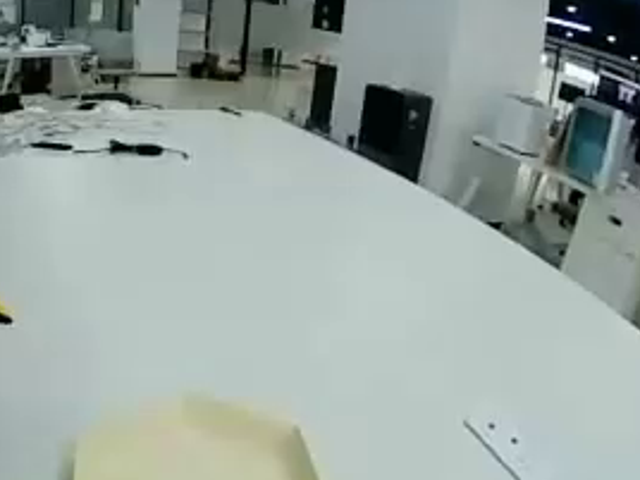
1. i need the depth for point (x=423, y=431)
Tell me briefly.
It's roughly 20.2 in from the lens.
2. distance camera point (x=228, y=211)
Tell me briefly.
That's 37.8 in.
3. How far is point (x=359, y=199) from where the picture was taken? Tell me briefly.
The camera is 47.0 in from point (x=359, y=199).
